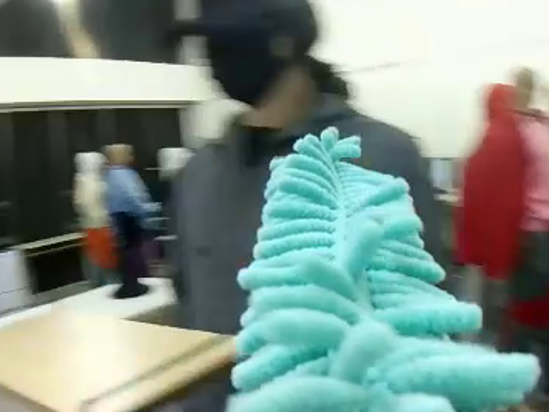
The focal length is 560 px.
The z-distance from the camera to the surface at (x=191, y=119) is 7.7 meters.
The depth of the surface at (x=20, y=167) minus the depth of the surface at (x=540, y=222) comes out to 3.9 meters.
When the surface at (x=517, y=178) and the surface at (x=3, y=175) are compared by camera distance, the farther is the surface at (x=3, y=175).
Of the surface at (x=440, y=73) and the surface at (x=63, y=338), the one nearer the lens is the surface at (x=63, y=338).
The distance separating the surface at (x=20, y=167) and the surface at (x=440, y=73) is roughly 4.8 meters.
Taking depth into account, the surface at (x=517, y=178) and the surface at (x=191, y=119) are 6.0 meters apart.
